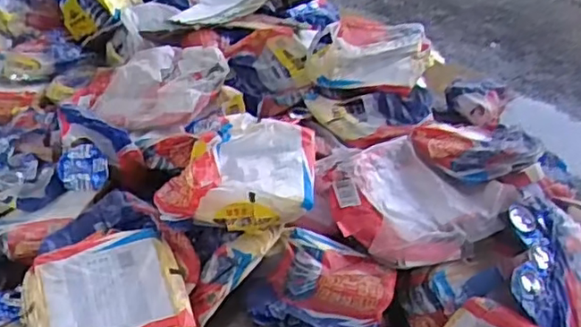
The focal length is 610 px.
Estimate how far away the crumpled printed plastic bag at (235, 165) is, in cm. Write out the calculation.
Opposite edges: (154, 196), (314, 196)
Real size ≈ 29.8 cm
Size in pixels = 314 - 154 = 160 px
Depth = focal length * real size / size in pixels = 610 * 29.8 / 160 = 113.6 cm
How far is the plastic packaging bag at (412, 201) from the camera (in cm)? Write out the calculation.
Opposite edges: (332, 169), (481, 240)
Real size ≈ 31.6 cm
Size in pixels = sqrt((481 - 332)^2 + (240 - 169)^2) = 165 px
Depth = focal length * real size / size in pixels = 610 * 31.6 / 165 = 116.8 cm
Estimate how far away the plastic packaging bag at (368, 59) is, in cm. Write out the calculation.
Opposite edges: (308, 50), (429, 58)
Real size ≈ 28.1 cm
Size in pixels = sqrt((429 - 308)^2 + (58 - 50)^2) = 121 px
Depth = focal length * real size / size in pixels = 610 * 28.1 / 121 = 141.7 cm
